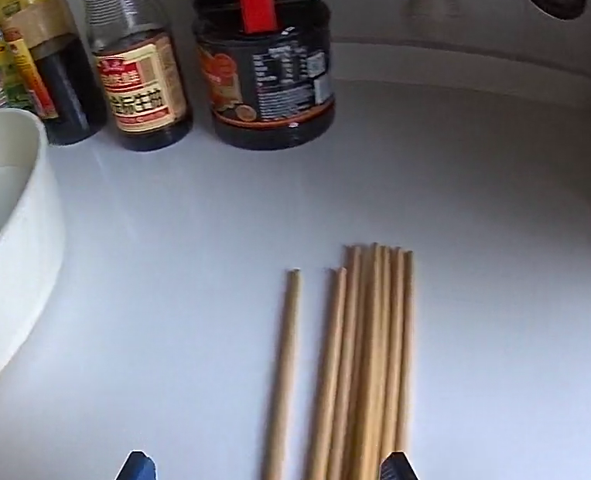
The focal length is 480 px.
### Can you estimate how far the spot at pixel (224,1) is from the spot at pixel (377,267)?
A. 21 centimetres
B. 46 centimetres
A

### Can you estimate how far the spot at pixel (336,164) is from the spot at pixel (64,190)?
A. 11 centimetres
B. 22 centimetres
B

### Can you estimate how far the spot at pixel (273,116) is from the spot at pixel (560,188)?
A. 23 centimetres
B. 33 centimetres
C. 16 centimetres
A

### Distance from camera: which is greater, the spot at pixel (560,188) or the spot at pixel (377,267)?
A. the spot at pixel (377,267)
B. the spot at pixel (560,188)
B

